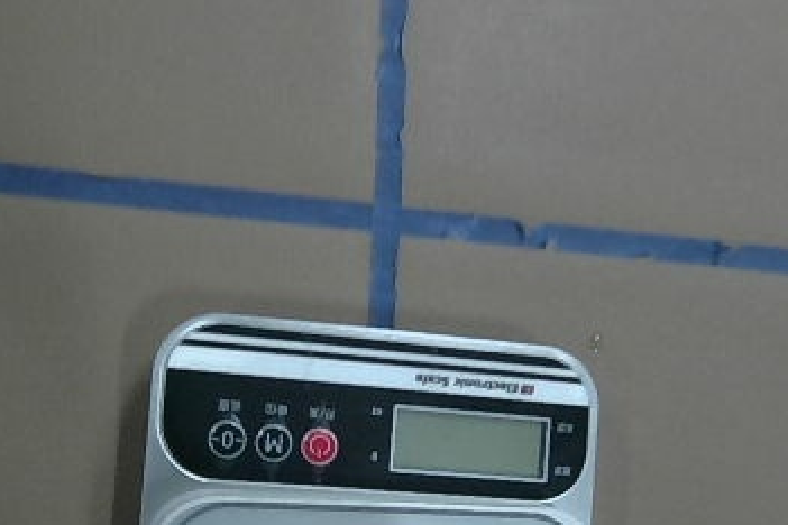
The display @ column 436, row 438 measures 2 cm across.
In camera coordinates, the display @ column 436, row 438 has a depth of 34 cm.
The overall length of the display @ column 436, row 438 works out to 5 cm.
